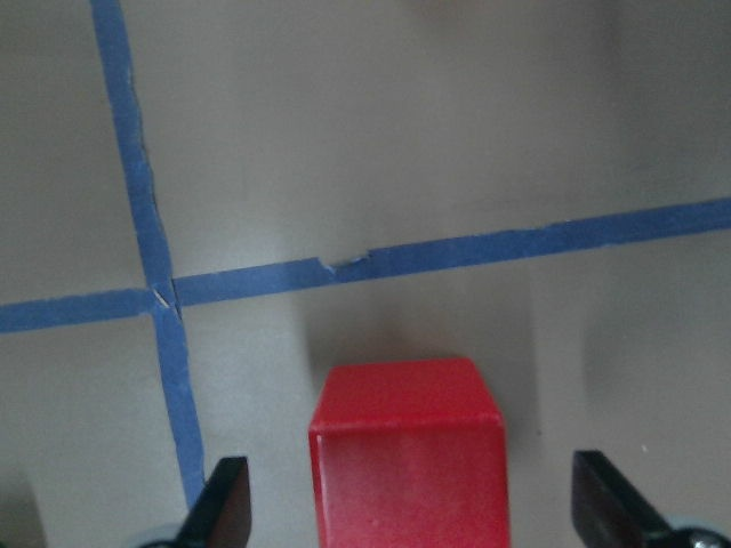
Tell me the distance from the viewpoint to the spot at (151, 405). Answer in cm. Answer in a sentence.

The spot at (151, 405) has a depth from the camera of 18.4 cm.

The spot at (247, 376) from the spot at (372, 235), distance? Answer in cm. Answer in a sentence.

The spot at (247, 376) and the spot at (372, 235) are 6.5 cm apart.

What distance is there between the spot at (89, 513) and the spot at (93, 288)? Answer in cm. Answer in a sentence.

As the crow flies, the spot at (89, 513) to the spot at (93, 288) is 8.3 cm.

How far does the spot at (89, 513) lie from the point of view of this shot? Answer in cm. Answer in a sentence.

The spot at (89, 513) has a depth from the camera of 19.1 cm.

